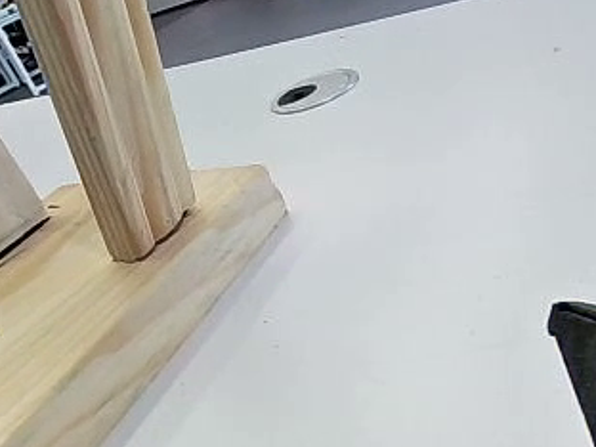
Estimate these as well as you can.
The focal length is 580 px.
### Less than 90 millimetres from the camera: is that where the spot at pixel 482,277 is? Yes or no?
No

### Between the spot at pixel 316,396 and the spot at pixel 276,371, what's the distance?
About 18 millimetres

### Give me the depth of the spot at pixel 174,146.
About 213 millimetres

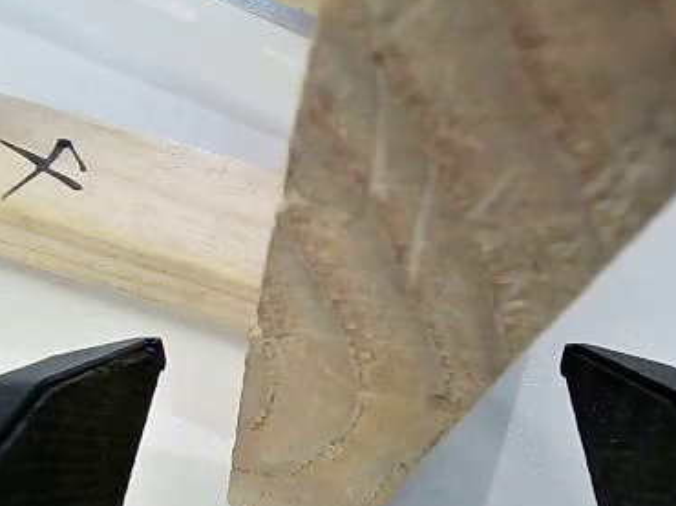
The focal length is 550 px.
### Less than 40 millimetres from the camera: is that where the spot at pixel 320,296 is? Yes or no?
No

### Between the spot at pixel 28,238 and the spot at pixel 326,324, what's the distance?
About 100 millimetres

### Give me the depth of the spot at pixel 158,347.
About 89 millimetres

